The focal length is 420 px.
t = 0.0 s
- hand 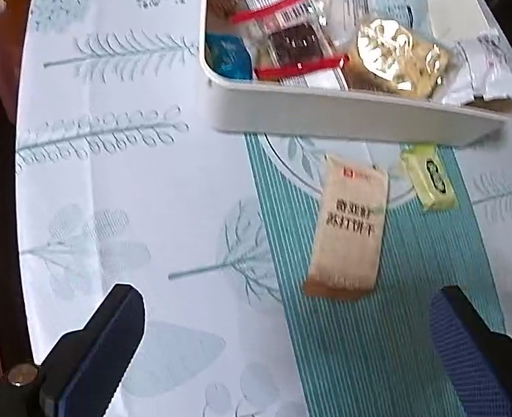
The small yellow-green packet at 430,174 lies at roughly 0.37 metres from the camera.
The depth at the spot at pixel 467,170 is 0.41 metres.
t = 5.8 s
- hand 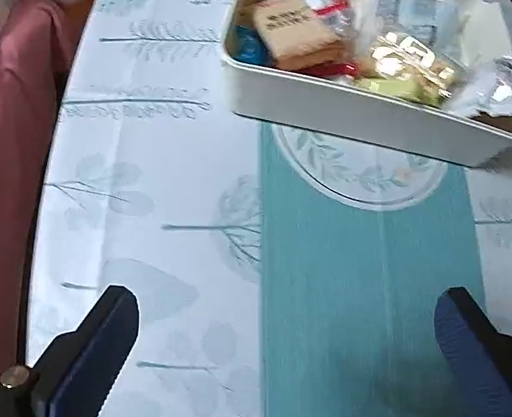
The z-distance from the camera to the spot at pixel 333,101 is 0.34 metres.
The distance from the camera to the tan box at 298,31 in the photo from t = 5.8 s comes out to 0.35 metres.
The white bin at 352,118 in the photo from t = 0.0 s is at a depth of 0.34 metres.
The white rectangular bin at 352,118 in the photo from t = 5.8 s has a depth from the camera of 0.36 metres.
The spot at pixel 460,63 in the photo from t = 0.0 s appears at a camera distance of 0.33 metres.
